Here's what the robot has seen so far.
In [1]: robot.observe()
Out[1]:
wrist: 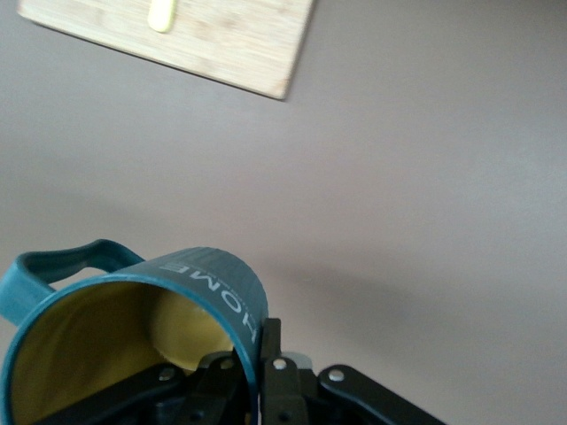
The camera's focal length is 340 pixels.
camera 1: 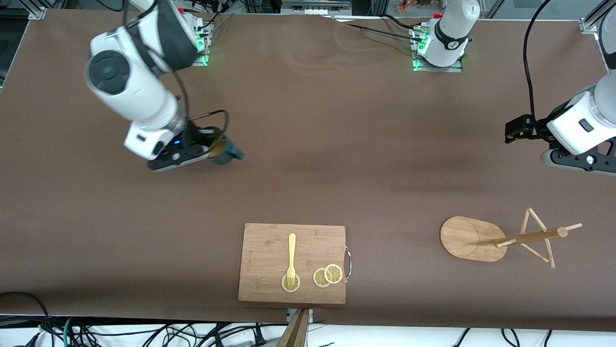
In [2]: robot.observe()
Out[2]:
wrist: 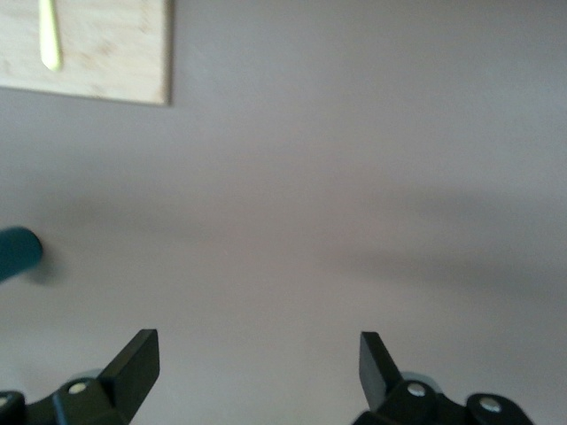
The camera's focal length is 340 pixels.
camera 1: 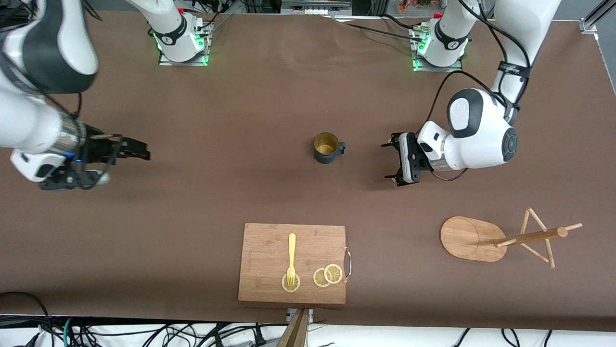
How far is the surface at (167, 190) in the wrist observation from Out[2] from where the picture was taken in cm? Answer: 50.5 centimetres
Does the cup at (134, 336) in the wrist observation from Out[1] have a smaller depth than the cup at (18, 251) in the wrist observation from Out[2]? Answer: Yes
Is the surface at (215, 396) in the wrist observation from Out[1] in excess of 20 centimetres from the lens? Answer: No
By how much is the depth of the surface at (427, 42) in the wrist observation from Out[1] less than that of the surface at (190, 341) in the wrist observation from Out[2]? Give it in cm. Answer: 18.1 centimetres
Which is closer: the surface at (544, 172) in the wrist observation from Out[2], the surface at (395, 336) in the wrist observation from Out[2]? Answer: The surface at (544, 172) in the wrist observation from Out[2]
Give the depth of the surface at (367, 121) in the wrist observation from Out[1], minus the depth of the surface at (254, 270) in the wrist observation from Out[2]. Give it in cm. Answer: -11.0 centimetres
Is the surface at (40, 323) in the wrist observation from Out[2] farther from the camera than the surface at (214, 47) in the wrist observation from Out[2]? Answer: Yes
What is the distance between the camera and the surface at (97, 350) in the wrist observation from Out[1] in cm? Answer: 16.1 centimetres
